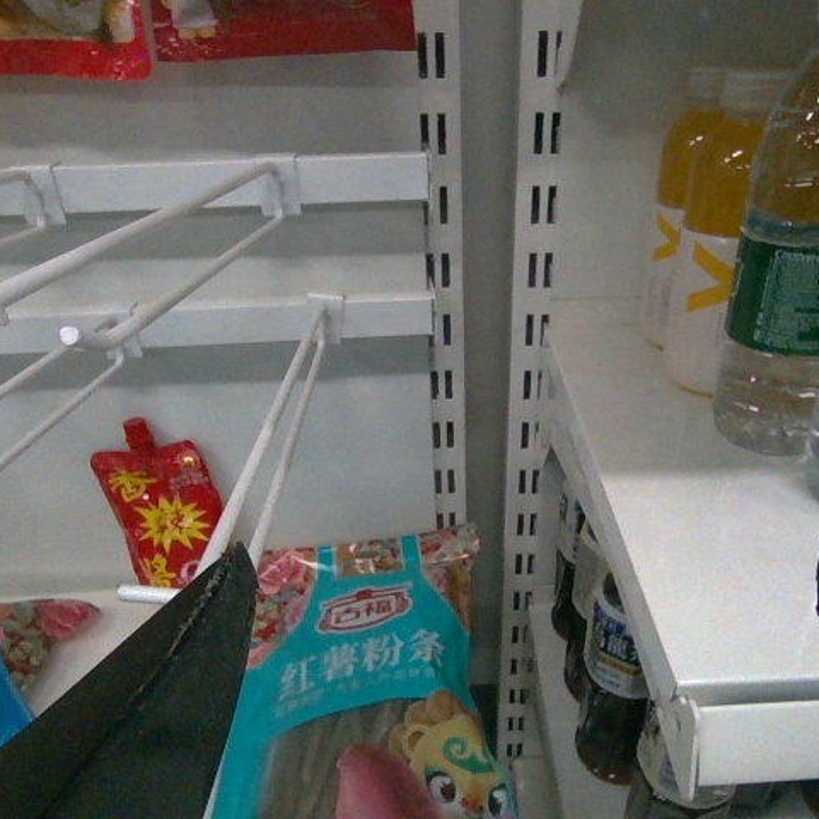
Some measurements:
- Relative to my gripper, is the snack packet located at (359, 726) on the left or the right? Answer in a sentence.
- In this image, the snack packet located at (359, 726) sits on the gripper's left.
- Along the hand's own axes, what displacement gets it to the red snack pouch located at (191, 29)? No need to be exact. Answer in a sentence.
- The end effector reaches the red snack pouch located at (191, 29) with its fingertips after moving 6 inches to the left, 3 inches up and 15 inches forward.
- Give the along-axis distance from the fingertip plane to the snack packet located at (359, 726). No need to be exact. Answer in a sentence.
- Moving straight along its axis, the tool tip reaches the level of the snack packet located at (359, 726) after 8 inches.
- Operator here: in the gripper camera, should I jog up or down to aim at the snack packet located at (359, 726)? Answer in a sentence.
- To face the snack packet located at (359, 726) head-on, the arm should shift in its camera frame down.
